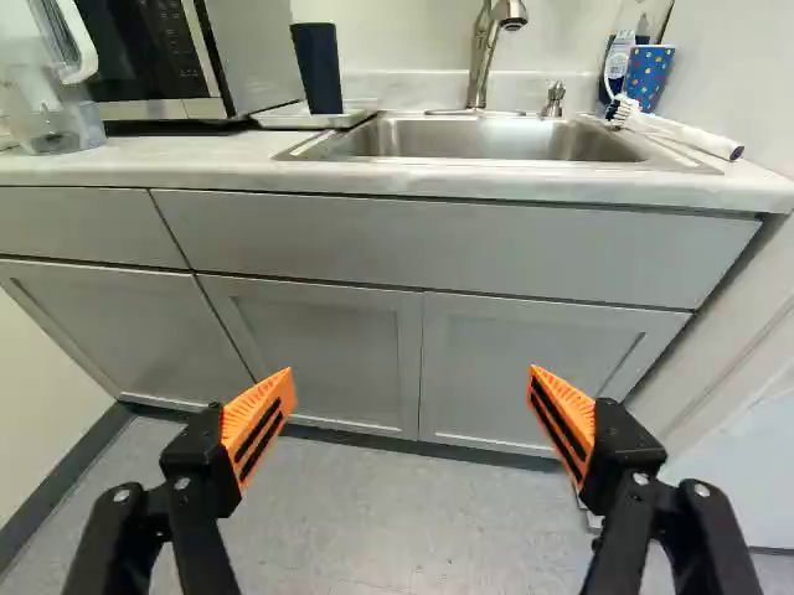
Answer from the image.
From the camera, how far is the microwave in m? 0.508m
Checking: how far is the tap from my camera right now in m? 0.770m
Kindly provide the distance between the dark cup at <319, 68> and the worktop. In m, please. 0.309m
